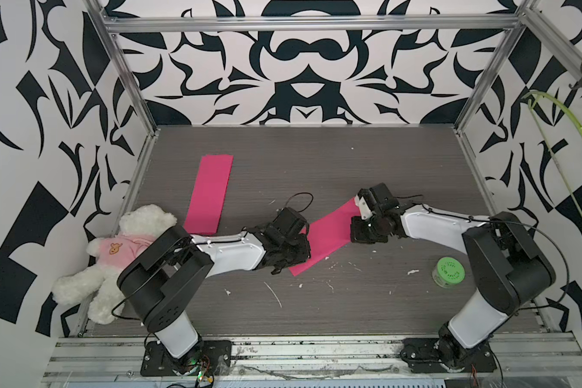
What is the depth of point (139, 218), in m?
0.873
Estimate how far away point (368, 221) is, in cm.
83.8
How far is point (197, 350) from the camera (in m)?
0.656
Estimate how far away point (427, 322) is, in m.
0.812
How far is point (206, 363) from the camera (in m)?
0.700
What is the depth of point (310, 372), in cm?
74.2
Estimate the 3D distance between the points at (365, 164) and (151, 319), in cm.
83.7
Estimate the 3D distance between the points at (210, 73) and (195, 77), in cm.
5.3
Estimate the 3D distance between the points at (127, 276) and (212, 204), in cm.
53.6
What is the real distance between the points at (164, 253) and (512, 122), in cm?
103.3
